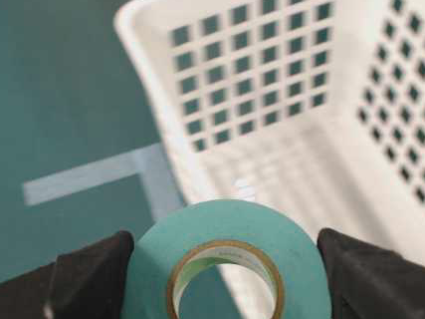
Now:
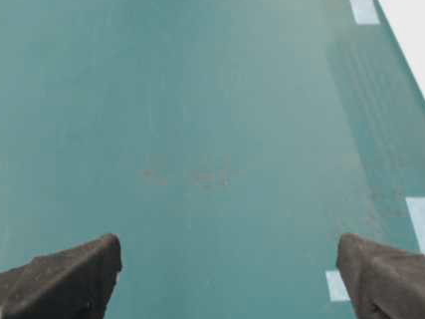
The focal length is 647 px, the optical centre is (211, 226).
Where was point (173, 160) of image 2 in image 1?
out of view
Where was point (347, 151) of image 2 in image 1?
out of view
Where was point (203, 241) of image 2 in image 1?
out of view
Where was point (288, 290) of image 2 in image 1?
out of view
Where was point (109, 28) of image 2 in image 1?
out of view
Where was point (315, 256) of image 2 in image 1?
out of view
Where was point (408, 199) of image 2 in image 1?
out of view
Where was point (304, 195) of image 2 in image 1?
out of view
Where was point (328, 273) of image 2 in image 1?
out of view
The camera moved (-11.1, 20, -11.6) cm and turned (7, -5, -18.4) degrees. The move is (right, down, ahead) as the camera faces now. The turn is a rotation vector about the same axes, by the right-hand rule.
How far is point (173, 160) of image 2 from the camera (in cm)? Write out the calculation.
In image 1: out of view, so can't triangulate
Depth by eye ≈ 37.9 cm
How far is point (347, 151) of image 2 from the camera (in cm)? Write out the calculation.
In image 1: out of view, so can't triangulate
Depth by eye ≈ 39.2 cm
